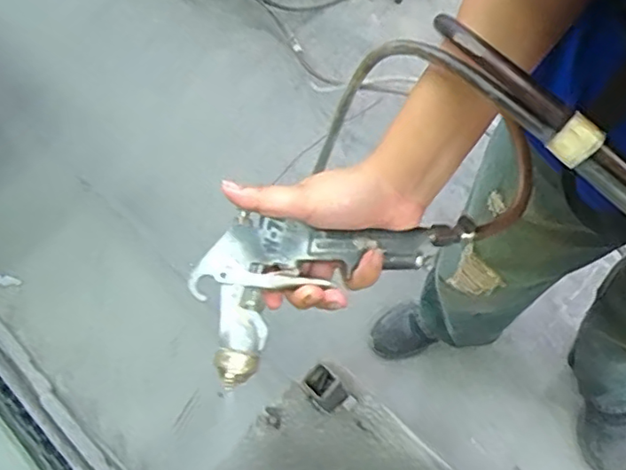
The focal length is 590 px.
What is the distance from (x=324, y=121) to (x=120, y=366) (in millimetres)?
742

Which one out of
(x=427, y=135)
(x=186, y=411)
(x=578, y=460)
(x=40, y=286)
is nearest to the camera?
(x=427, y=135)

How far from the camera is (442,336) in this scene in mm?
1128

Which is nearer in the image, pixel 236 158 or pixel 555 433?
pixel 555 433

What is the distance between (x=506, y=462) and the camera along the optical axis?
111.5 cm

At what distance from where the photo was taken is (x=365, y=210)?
396 mm

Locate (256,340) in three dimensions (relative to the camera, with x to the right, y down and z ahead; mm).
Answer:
(-38, 71, 394)

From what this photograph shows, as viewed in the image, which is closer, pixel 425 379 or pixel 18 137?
pixel 425 379

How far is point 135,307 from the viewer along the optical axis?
1.355m

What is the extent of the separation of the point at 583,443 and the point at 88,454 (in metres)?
0.966

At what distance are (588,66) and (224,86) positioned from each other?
1.185m

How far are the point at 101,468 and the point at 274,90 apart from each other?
3.053ft

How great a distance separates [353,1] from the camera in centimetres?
153.6

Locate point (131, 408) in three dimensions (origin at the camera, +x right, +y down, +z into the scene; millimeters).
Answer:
(-387, 370, 1249)

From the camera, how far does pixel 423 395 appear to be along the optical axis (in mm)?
1178

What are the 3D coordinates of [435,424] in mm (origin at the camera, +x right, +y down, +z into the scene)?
(242, 373, 1153)

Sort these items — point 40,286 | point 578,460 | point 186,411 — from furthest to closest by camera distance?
point 40,286 > point 186,411 > point 578,460

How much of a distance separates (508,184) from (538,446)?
0.735 meters

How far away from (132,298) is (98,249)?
14.3cm

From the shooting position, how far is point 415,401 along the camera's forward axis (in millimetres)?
1176

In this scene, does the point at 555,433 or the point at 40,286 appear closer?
the point at 555,433

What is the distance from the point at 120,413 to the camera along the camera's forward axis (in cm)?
124.1

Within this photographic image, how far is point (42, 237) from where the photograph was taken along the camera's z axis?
138.2 centimetres
